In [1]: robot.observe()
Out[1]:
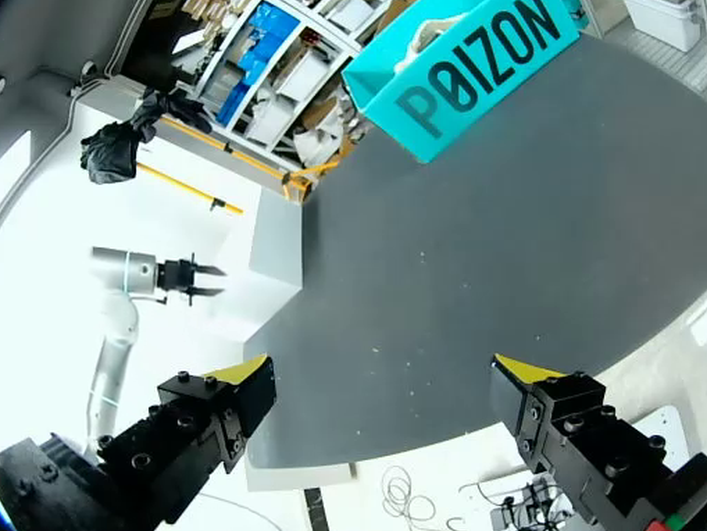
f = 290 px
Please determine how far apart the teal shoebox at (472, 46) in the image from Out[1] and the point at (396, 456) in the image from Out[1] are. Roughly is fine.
58 inches
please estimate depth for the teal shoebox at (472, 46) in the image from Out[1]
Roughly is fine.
It's roughly 12 inches from the lens.
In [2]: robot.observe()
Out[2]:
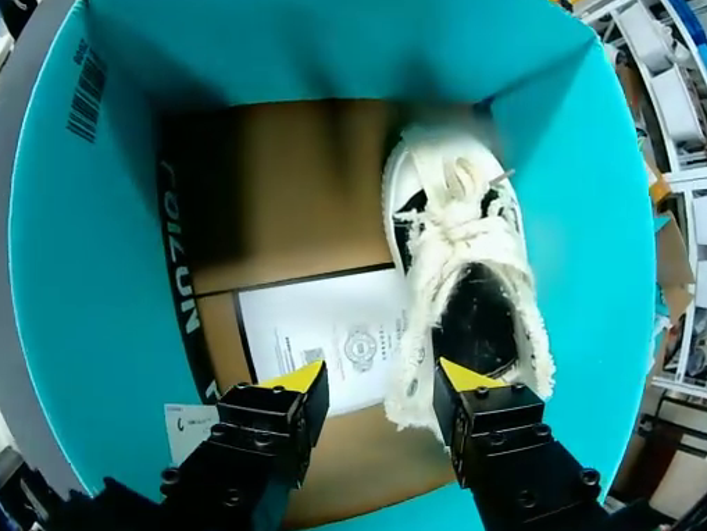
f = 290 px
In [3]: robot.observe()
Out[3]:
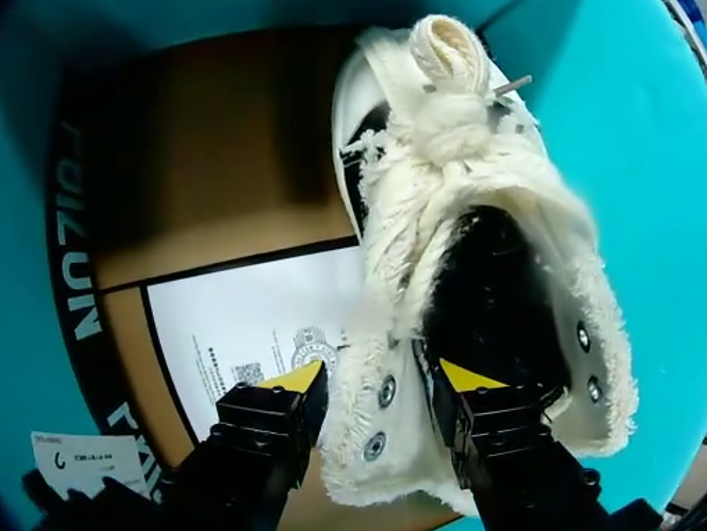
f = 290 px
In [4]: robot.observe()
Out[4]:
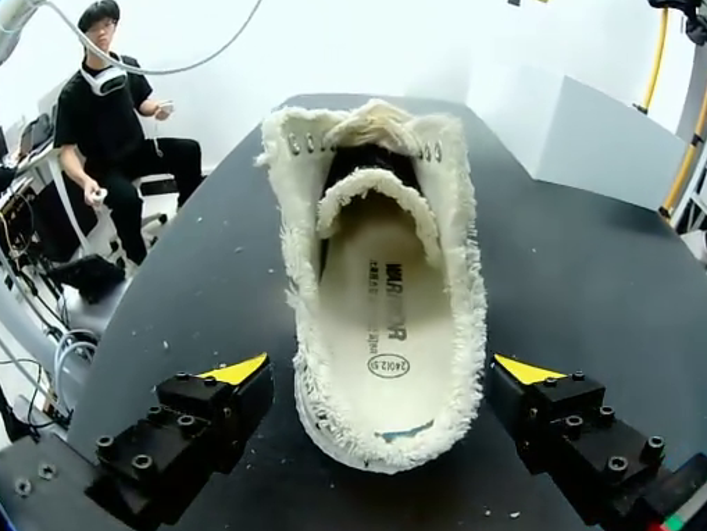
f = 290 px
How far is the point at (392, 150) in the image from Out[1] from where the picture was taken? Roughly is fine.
Approximately 23 inches.
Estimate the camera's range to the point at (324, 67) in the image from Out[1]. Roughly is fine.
It's 73 inches away.
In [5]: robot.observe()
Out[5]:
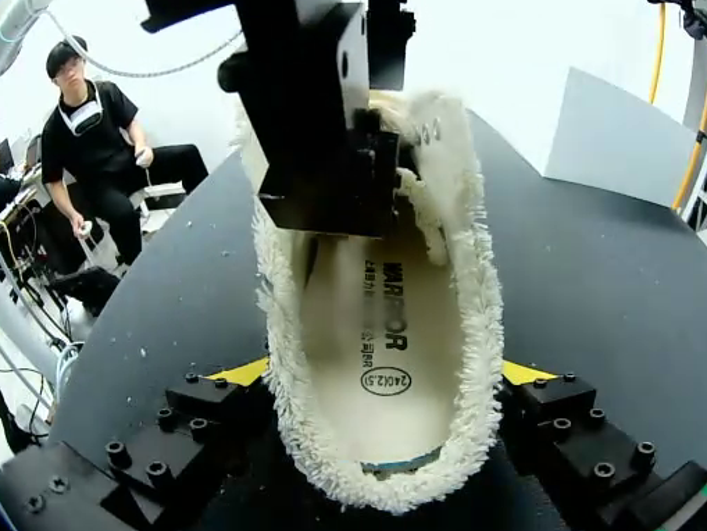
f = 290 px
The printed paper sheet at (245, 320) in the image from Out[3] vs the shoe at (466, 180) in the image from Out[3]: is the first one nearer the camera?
Nope.
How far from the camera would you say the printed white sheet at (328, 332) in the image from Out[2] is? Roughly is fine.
It's 9 inches away.
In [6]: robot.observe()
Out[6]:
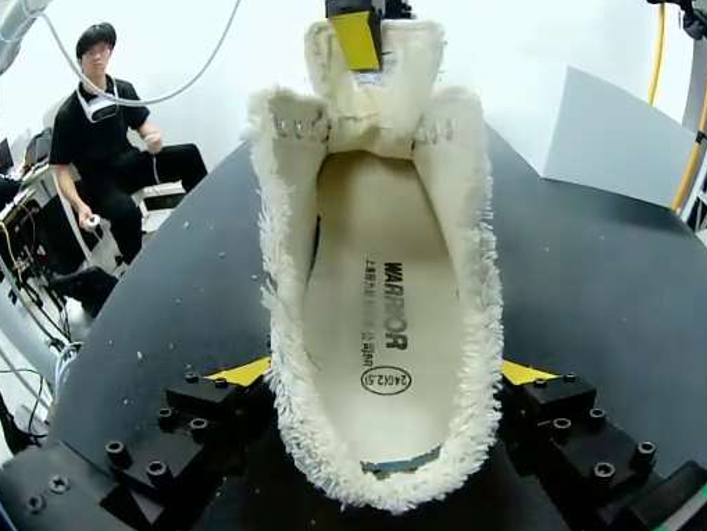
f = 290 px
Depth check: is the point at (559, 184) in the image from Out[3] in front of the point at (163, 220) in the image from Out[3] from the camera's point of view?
Yep.
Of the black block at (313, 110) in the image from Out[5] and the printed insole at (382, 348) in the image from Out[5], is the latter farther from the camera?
Yep.
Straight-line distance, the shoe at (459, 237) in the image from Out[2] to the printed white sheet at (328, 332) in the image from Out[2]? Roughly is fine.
It comes to 5 inches.
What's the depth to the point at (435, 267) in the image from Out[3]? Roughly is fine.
Somewhere near 3 inches.
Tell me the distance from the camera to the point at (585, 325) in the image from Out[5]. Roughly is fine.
It's roughly 5 inches from the lens.
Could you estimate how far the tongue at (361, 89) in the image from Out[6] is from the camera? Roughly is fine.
6 inches from the camera.
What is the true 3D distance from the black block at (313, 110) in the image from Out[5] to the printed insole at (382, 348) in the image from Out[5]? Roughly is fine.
I'd say 3 inches.
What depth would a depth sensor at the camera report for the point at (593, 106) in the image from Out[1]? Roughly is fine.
10 inches, roughly.
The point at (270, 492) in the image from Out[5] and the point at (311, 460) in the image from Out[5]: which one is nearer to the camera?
I'd say the point at (311, 460) in the image from Out[5].
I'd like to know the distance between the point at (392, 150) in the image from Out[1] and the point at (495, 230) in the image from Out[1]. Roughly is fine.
approx 13 inches
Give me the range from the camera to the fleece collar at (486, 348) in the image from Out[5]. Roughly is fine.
The fleece collar at (486, 348) in the image from Out[5] sits about 3 inches away.
